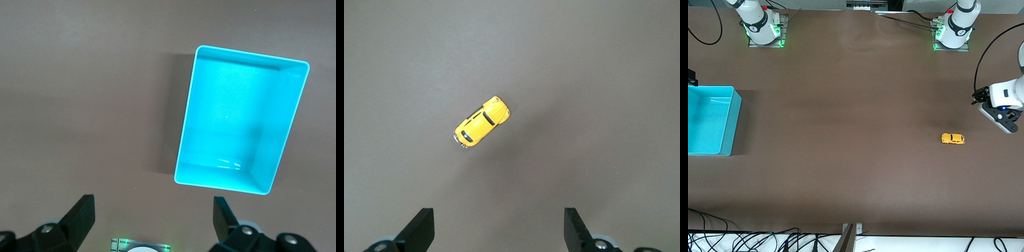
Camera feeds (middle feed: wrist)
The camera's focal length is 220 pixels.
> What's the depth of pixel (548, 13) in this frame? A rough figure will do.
around 40 cm
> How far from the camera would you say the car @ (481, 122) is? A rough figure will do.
around 39 cm
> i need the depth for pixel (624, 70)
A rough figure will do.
around 44 cm
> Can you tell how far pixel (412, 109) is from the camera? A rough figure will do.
around 40 cm
